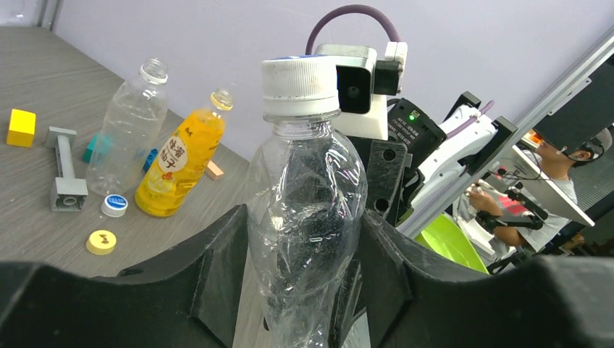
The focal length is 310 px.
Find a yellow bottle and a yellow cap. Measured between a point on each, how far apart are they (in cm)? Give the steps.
Yellow bottle: at (177, 167), depth ≈ 42.6 cm
Yellow cap: at (101, 241), depth ≈ 37.9 cm
Difference in the image plane ≈ 11.9 cm
Depth difference = 42.6 - 37.9 = 4.7 cm
Total distance = sqrt(difference in the image plane^2 + depth difference^2) = sqrt(11.9^2 + 4.7^2) = 12.8 cm
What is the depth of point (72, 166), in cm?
42.3
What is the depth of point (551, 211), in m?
0.956
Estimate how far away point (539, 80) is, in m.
0.662
